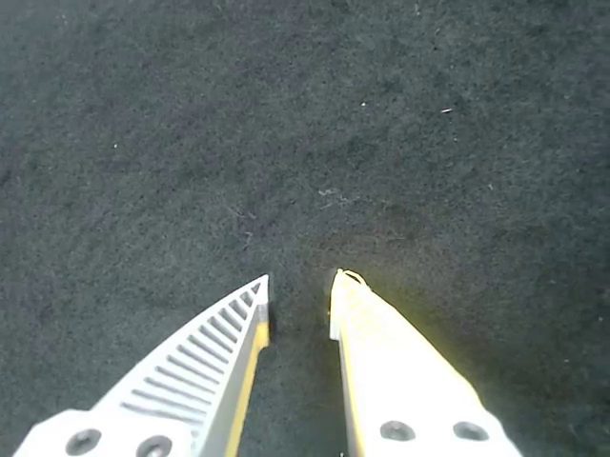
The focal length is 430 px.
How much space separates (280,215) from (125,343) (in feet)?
0.234

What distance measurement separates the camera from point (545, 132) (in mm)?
142

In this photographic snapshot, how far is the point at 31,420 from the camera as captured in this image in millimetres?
156

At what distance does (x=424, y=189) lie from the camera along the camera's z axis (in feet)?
0.472

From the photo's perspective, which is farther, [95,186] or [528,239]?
[95,186]

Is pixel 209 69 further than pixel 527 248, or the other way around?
pixel 209 69

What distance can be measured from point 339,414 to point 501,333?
57mm

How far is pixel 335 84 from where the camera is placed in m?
0.153

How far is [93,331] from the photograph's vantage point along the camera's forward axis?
0.512ft

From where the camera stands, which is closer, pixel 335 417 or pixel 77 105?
pixel 335 417

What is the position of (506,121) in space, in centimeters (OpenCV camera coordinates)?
(7.0, -3.4, 14.4)

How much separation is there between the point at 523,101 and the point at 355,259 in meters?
0.076

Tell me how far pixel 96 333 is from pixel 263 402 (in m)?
0.065

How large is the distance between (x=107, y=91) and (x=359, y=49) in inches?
3.75

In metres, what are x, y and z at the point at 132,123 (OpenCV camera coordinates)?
(-0.060, -0.037, 0.162)

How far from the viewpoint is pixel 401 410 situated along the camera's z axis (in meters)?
0.077

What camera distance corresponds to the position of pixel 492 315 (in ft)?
0.448

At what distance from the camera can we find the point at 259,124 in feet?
0.506

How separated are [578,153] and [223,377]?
12.8cm

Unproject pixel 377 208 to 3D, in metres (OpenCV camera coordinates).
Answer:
(0.028, -0.005, 0.145)

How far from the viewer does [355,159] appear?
0.148 meters
